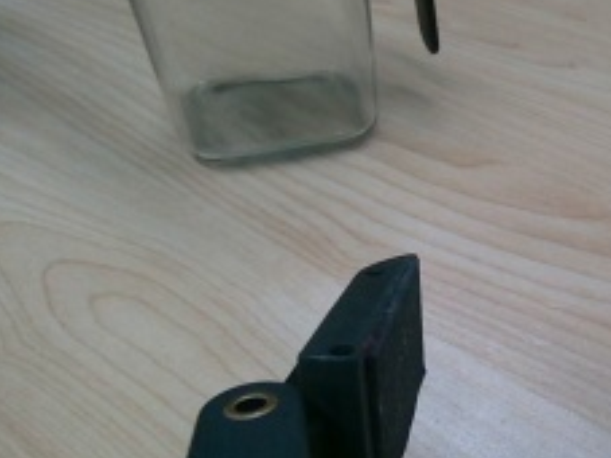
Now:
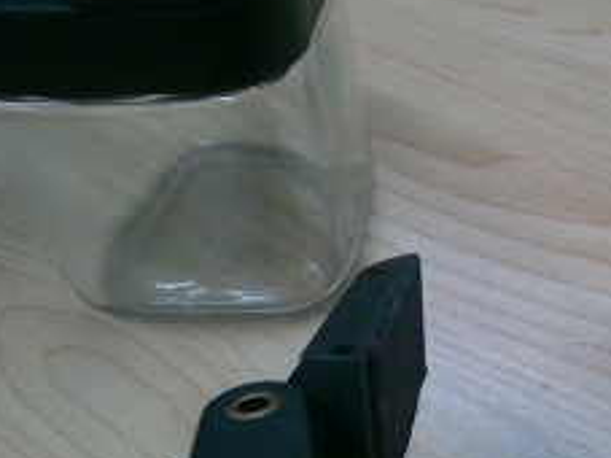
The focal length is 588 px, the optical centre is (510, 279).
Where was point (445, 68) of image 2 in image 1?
[440, 88]
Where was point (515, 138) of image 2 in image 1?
[500, 147]
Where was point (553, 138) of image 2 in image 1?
[532, 149]
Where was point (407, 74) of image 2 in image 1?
[407, 90]
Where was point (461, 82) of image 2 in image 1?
[454, 99]
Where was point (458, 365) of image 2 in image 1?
[451, 322]
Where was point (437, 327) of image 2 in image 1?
[431, 290]
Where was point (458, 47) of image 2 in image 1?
[452, 71]
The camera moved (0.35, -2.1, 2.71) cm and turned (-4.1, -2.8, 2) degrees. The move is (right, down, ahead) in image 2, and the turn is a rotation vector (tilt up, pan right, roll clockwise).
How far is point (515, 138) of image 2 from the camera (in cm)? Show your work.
Same point in image 1: (500, 147)
Lens distortion: small
With the camera's turn undone = (500, 147) rotated by (4.1, 2.8, -2) degrees = (523, 102)
Disparity in y = 102 - 138 = -36 px
Pixels from centre = 102 - 279 = -177 px
Depth = (focal length * move down - pixels from centre * move ahead) / disparity = (588 * (-2.1) - (-177) * 2.71) / (-36) = (-1234.8 - (-479.67)) / (-36) = -755.13 / (-36) = 21.0 cm
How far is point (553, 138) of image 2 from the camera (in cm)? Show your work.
Same point in image 1: (532, 149)
Lens distortion: small
With the camera's turn undone = (532, 149) rotated by (4.1, 2.8, -2) degrees = (556, 102)
Disparity in y = 102 - 138 = -36 px
Pixels from centre = 102 - 279 = -177 px
Depth = (focal length * move down - pixels from centre * move ahead) / disparity = (588 * (-2.1) - (-177) * 2.71) / (-36) = (-1234.8 - (-479.67)) / (-36) = -755.13 / (-36) = 21.0 cm
